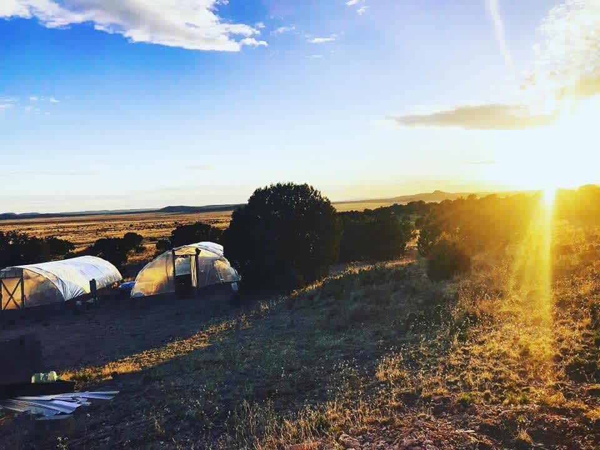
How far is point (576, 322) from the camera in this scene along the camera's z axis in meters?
11.2

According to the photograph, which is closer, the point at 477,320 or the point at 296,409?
the point at 296,409

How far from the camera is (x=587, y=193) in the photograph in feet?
174

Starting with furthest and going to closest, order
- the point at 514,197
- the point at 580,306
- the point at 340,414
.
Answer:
1. the point at 514,197
2. the point at 580,306
3. the point at 340,414

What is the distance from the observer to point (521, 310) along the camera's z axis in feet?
42.3

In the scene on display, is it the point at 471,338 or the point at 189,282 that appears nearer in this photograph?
the point at 471,338

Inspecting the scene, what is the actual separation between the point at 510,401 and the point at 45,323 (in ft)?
78.1

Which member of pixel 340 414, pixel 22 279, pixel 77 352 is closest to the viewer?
pixel 340 414

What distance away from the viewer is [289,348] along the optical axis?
1351 centimetres

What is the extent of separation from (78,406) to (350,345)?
713cm

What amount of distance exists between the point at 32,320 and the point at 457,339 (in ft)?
76.6

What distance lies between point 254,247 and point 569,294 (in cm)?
1796

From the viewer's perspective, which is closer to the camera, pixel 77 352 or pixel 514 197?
pixel 77 352

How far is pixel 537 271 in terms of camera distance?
17234mm

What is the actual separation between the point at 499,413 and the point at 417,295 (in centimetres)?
1047

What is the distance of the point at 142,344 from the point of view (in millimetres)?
18469

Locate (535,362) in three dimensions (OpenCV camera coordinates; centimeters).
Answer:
(474, 277, 908)

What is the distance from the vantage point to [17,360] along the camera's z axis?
11.6 m

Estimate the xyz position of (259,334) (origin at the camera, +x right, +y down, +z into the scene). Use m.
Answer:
(-1.45, 3.94, 16.23)

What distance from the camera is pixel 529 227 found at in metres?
32.5

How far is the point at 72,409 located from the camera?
10398 mm

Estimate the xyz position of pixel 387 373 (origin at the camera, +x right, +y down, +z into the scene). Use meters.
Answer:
(1.89, 3.21, 9.77)

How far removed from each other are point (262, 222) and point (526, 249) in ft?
47.6
